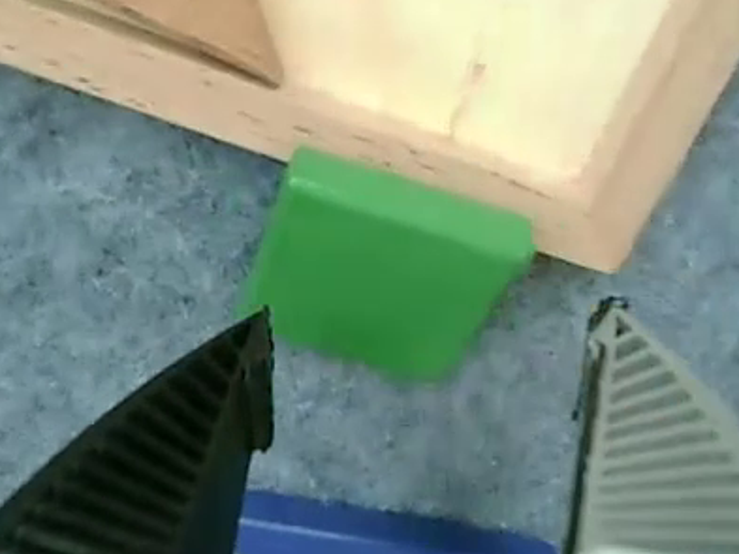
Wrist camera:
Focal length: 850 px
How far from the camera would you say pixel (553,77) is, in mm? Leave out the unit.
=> 124
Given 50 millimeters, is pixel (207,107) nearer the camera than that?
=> no
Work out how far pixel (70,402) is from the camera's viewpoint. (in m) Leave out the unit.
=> 0.153
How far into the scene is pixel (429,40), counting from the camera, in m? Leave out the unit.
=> 0.122
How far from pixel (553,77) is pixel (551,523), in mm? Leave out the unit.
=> 87
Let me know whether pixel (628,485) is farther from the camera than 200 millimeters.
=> no
